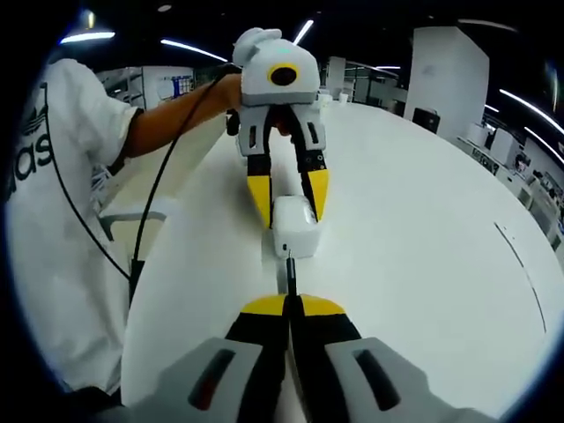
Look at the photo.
Query: In three-dimensional space, how far apart are pixel (x=235, y=312) and pixel (x=362, y=205)? Tell me briefly.
Result: Pixel (x=362, y=205) lies at a distance from pixel (x=235, y=312) of about 18.9 cm.
Query: Who's farther from the camera here, pixel (x=415, y=235) or pixel (x=215, y=276)? Tell me briefly.
Result: Out of pixel (x=415, y=235) and pixel (x=215, y=276), the one further from the camera is pixel (x=415, y=235).
Query: Which is nearer to the camera, would you say: pixel (x=443, y=220) or pixel (x=235, y=312)? Tell me briefly.
Result: Between pixel (x=443, y=220) and pixel (x=235, y=312), the one that comes first in depth is pixel (x=235, y=312).
Query: What depth would a depth sensor at the camera report for pixel (x=204, y=334)? Tell me briefly.
Result: From where the picture was taken, pixel (x=204, y=334) is about 10.3 cm away.
Query: How far into the scene is pixel (x=362, y=205), counting from the camera? Tell me briefly.
Result: The range from the camera to pixel (x=362, y=205) is 22.6 cm.
Query: Say whether pixel (x=344, y=233) is located less than 30 cm from the camera that shot this.
Result: Yes
